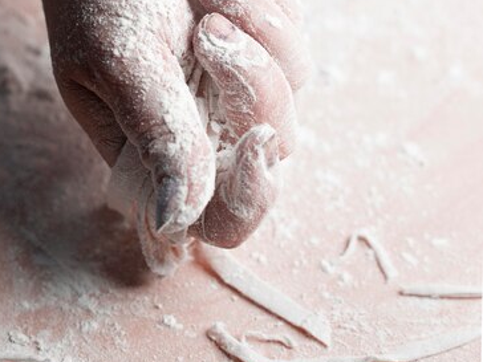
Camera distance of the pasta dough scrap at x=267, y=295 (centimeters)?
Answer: 45.4 cm
